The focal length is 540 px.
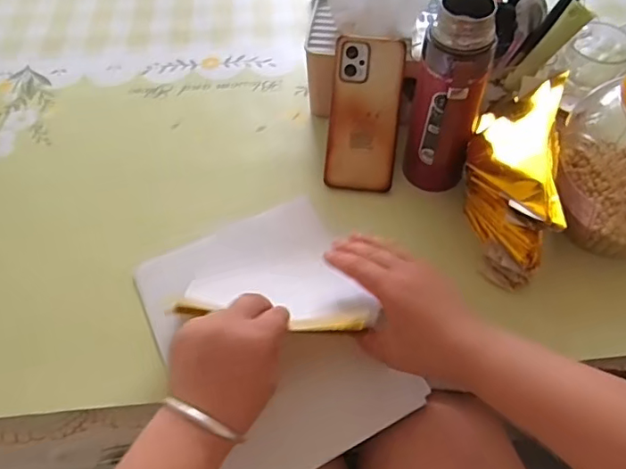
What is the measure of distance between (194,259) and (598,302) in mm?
417

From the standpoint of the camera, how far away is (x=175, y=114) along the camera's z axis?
27.15 inches

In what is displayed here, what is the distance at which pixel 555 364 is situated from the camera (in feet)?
1.241

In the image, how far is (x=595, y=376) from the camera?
1.204ft

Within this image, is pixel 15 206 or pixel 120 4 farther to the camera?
pixel 120 4

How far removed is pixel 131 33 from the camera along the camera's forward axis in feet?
2.531

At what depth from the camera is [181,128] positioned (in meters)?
0.678

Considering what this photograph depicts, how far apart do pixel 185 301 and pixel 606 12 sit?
75.8 cm

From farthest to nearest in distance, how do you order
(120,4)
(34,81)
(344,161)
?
(120,4) → (34,81) → (344,161)

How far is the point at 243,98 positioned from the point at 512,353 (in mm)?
465

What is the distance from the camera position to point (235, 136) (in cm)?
66.7

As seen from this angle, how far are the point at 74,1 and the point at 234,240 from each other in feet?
1.717

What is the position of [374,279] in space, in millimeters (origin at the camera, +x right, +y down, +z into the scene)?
(49, 35, 435)

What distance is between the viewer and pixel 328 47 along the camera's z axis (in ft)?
1.943

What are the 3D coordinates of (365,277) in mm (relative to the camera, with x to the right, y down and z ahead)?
(43, 34, 439)

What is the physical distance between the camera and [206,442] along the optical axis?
0.385 metres

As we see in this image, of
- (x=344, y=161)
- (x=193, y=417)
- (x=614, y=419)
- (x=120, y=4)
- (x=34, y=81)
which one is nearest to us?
(x=614, y=419)

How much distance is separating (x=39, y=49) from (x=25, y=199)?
264 millimetres

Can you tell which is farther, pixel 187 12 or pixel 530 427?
pixel 187 12

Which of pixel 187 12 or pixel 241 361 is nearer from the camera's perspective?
pixel 241 361

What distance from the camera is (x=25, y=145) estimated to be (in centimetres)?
66.0

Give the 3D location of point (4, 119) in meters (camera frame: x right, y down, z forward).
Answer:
(-0.387, -0.146, 0.689)

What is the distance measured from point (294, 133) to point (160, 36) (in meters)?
0.274
